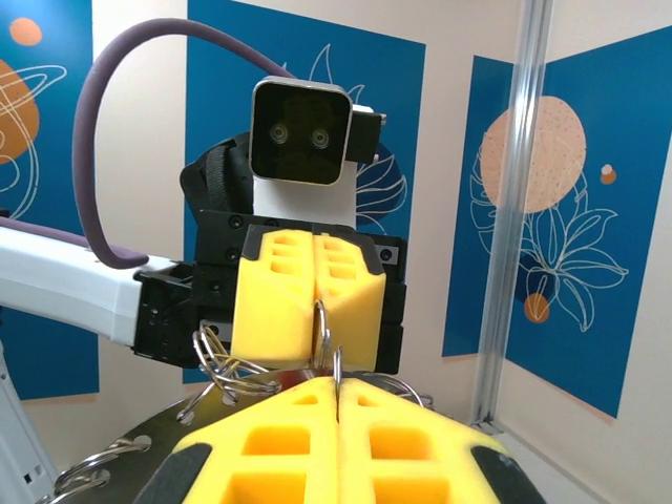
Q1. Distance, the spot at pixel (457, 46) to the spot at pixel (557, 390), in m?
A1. The direct distance between the spot at pixel (457, 46) and the spot at pixel (557, 390) works out to 0.682 meters.

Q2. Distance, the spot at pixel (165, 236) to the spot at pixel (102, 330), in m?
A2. The direct distance between the spot at pixel (165, 236) and the spot at pixel (102, 330) works out to 0.386 meters.

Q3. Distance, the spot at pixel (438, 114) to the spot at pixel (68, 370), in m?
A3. The direct distance between the spot at pixel (438, 114) and the spot at pixel (68, 370) works out to 0.764 meters.

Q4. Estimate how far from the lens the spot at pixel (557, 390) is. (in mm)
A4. Looking through the camera, the spot at pixel (557, 390) is about 782 millimeters away.

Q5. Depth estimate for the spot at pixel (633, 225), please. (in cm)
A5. The spot at pixel (633, 225) lies at roughly 65.5 centimeters from the camera.

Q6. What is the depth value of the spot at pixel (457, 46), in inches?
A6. Measured from the camera, the spot at pixel (457, 46) is 30.6 inches away.

